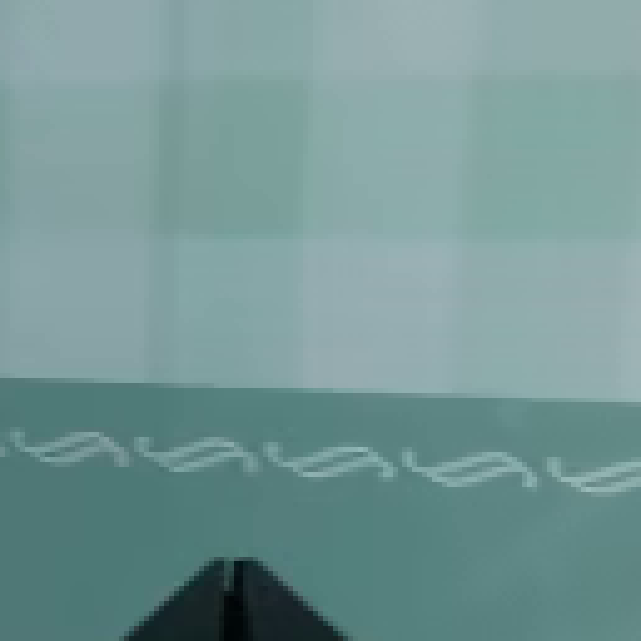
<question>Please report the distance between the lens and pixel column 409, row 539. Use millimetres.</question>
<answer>310 millimetres</answer>
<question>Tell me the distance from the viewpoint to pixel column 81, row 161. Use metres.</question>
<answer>0.317 metres</answer>
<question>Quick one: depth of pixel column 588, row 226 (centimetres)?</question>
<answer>29.7 centimetres</answer>
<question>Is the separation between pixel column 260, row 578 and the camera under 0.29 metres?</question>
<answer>yes</answer>
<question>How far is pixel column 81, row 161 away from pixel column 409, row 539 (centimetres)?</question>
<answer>13.8 centimetres</answer>
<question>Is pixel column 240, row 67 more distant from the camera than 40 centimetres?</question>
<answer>no</answer>
